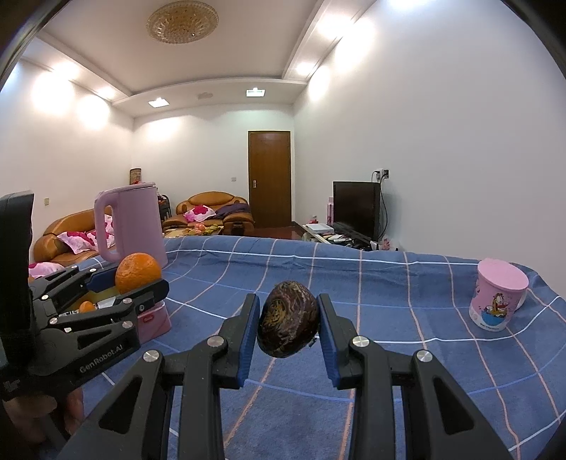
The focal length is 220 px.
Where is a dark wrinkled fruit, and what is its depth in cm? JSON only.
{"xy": [289, 320], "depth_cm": 9.9}
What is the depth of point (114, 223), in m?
0.388
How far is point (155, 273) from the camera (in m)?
0.160
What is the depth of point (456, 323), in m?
0.234
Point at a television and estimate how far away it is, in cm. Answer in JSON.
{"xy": [356, 200], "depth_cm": 175.7}
